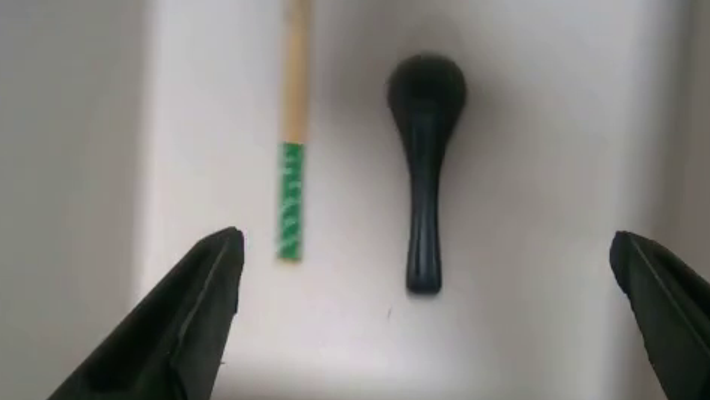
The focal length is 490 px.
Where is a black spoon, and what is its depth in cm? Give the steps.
Pixel: (424, 167)
Edges: (409, 290), (430, 54)
Apparent size = sqrt((430 - 409)^2 + (290 - 54)^2) = 237 px
Real size: about 14.3 cm
Distance from the camera = focal length * real size / apparent size = 490 * 14.3 / 237 = 29.6 cm
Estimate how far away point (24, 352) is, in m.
0.241
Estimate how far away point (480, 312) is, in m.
0.318
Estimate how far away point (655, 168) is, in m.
0.298
